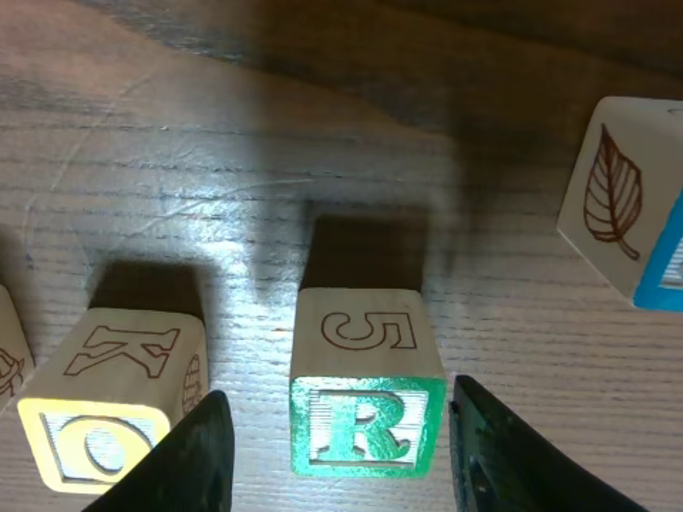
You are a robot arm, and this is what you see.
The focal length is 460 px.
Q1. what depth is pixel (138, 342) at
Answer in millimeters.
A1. The camera is 104 mm from pixel (138, 342).

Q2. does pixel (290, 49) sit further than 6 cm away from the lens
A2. Yes

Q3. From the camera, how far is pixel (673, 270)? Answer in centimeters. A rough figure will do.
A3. Around 8 cm.

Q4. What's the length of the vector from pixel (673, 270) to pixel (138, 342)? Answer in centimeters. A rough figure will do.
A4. The distance is about 11 cm.

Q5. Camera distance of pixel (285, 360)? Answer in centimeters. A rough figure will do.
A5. It's about 12 cm away.

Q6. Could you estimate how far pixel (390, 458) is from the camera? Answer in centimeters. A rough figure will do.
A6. 10 cm from the camera.

